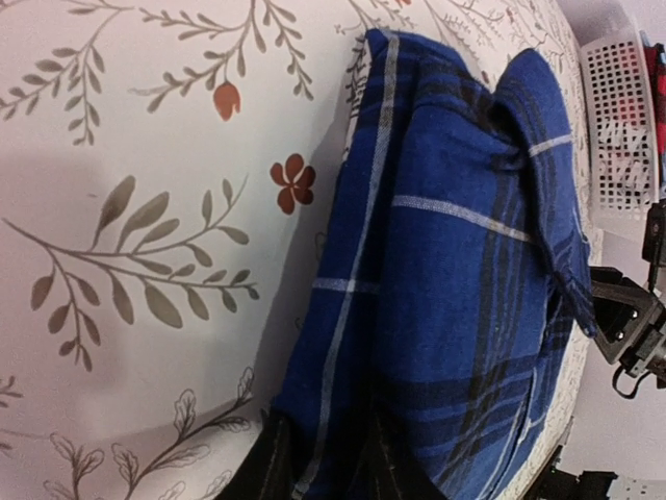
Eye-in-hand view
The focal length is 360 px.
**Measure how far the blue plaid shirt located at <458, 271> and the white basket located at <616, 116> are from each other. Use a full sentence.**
The blue plaid shirt located at <458, 271> and the white basket located at <616, 116> sit about 47.9 cm from each other.

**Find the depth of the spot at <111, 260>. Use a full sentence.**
The range from the camera to the spot at <111, 260> is 7.2 cm.

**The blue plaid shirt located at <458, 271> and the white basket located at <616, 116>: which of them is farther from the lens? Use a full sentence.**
Between the blue plaid shirt located at <458, 271> and the white basket located at <616, 116>, the object deeper in the scene is the white basket.

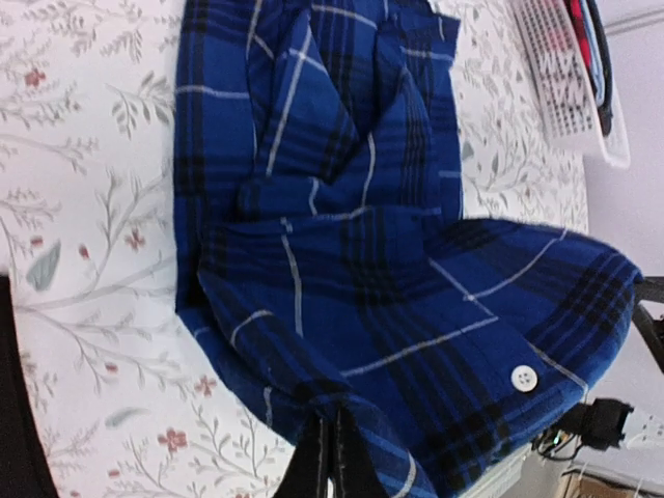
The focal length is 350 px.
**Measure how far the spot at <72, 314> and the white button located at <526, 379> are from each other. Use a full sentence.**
The spot at <72, 314> and the white button located at <526, 379> sit about 24.8 cm from each other.

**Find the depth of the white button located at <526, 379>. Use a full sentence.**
The range from the camera to the white button located at <526, 379> is 14.4 cm.

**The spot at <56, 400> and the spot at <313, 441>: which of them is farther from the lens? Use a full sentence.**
Between the spot at <56, 400> and the spot at <313, 441>, the object deeper in the scene is the spot at <56, 400>.

